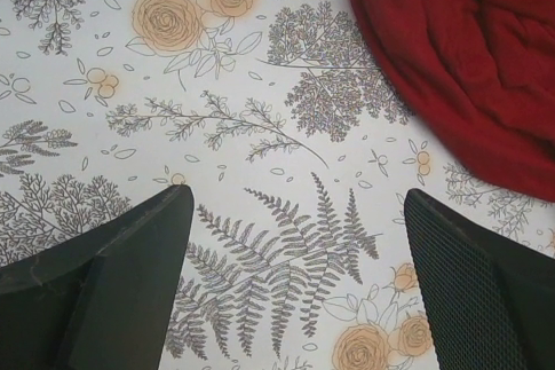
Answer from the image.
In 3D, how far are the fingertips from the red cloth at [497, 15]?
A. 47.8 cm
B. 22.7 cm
B
